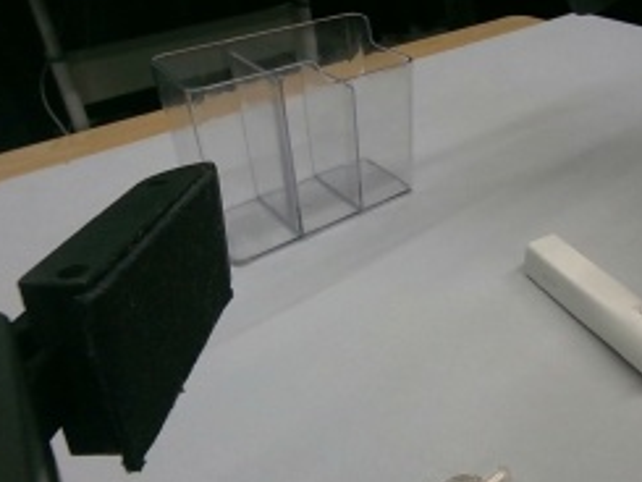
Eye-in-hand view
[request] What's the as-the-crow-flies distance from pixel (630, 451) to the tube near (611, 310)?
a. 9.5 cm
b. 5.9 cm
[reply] b.
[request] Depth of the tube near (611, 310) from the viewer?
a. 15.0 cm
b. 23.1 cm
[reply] b.
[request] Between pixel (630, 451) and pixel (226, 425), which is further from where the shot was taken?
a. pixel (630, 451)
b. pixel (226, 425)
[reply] b.
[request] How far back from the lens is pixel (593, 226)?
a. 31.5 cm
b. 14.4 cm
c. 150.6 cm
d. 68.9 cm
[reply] a.
